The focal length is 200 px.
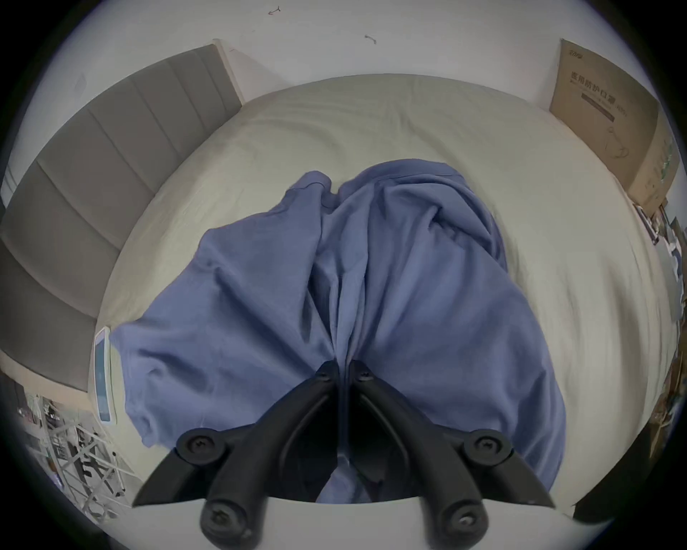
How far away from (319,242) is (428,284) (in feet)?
0.277

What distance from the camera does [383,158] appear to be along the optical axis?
230mm

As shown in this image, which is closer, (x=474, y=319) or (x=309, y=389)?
(x=309, y=389)

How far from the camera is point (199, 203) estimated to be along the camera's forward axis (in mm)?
274

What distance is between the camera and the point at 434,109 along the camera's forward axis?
1.007 feet

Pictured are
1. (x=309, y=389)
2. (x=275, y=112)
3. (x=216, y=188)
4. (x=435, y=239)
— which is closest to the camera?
(x=309, y=389)

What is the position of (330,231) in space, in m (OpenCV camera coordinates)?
(-0.010, -0.034, 0.154)

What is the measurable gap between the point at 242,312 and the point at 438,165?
0.722 feet

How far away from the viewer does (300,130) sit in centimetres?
32.3

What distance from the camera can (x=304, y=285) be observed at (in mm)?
135

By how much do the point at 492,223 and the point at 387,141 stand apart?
194 mm

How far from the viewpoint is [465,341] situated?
11.9 centimetres

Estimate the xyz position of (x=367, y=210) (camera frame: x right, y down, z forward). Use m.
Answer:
(0.018, -0.052, 0.155)

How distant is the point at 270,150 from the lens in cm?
30.3

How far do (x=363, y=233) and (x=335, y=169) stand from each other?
138mm

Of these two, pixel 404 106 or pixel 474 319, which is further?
pixel 404 106

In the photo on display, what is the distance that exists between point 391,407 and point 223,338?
133 millimetres

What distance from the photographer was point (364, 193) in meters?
0.161

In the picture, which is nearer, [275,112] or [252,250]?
[252,250]

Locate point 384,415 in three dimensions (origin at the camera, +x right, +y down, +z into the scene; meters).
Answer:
(0.015, 0.050, 0.061)

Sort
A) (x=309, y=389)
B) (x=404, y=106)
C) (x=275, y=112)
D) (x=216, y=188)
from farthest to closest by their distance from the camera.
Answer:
(x=275, y=112) → (x=404, y=106) → (x=216, y=188) → (x=309, y=389)

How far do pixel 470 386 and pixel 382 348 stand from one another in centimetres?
6.6

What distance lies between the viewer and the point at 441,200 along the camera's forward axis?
0.145 metres
